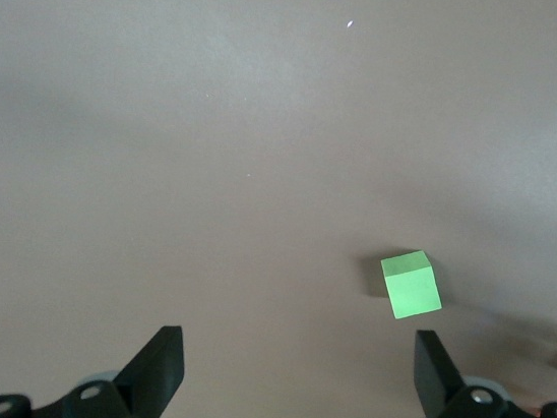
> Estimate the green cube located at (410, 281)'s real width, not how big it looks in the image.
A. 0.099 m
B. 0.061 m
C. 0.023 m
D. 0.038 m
B. 0.061 m
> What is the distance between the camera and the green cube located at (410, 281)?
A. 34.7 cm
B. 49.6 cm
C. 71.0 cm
B. 49.6 cm
